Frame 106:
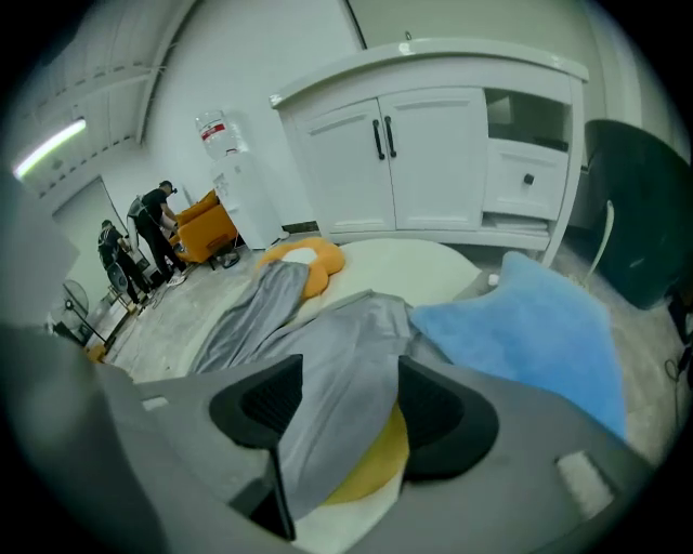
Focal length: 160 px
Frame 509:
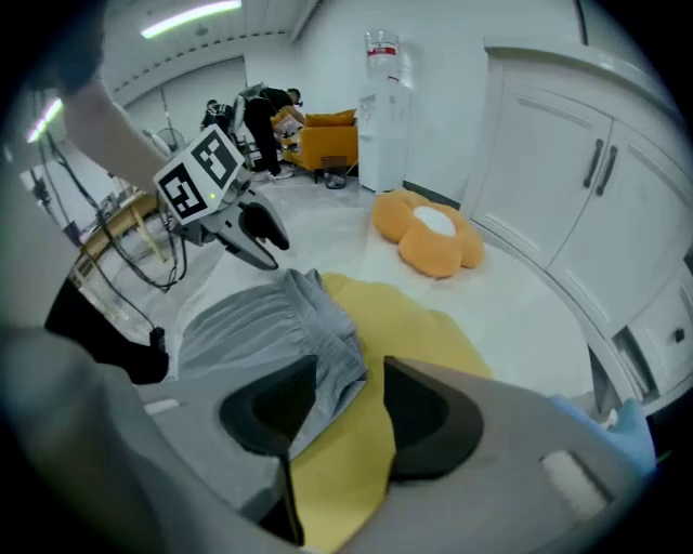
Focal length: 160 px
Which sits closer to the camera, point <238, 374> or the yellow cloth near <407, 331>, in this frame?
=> Point <238, 374>
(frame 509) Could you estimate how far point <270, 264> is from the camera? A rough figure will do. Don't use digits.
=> Two hundred twenty-three millimetres
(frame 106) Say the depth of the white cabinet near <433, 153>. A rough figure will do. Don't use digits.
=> Three hundred seventy-five millimetres
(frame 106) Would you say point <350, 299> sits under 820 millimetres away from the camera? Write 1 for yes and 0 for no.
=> 1
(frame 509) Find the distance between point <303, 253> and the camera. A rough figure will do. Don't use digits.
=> Three hundred fifty-two millimetres
